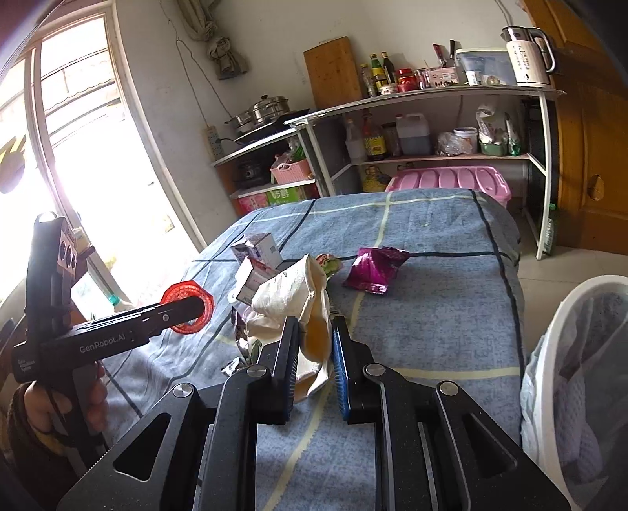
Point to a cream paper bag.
column 294, row 298
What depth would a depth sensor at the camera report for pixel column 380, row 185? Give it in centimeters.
123.1 cm.
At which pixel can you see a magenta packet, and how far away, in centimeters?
column 374, row 265, 24.2 cm
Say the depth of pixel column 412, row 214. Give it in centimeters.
35.7 cm.
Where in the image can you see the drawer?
No drawer in view, so I can't say.
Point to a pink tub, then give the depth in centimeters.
column 451, row 179, 86.7 cm
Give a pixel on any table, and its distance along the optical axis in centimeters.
column 431, row 314, 20.0 cm
